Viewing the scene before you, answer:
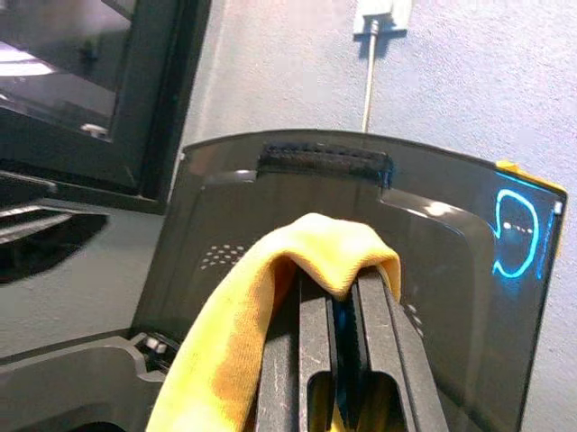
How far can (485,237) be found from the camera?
301 mm

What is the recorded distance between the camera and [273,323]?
77mm

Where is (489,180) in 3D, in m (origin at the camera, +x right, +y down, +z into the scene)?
(0.174, -0.026, 0.312)

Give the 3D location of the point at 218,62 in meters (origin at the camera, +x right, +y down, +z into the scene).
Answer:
(-0.145, -0.313, 0.769)

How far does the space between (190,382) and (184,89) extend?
0.718m

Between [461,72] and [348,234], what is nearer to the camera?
[348,234]

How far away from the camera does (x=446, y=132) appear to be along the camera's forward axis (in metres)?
0.529

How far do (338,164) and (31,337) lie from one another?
1.641 feet

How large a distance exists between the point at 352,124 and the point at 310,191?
0.834ft

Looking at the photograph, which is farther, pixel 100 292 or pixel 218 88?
pixel 218 88

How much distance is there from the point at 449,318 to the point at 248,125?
51.9 cm

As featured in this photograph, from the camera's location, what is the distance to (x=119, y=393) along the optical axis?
0.412 metres

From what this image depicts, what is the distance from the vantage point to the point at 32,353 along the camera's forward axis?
37.7 cm

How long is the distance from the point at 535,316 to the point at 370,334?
0.882ft

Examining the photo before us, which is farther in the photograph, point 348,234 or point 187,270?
point 187,270

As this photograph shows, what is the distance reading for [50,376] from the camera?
37.4cm

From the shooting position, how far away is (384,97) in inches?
22.79

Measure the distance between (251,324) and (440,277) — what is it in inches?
10.92

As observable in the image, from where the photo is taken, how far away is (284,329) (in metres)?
0.075

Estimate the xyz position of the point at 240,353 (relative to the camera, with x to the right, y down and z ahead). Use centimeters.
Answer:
(-0.9, 2.8, 7.3)

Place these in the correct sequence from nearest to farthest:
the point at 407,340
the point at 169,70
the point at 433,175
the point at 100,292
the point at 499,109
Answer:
the point at 407,340 < the point at 433,175 < the point at 499,109 < the point at 100,292 < the point at 169,70

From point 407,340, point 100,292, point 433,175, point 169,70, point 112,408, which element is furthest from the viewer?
point 169,70

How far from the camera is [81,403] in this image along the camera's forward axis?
1.297 feet
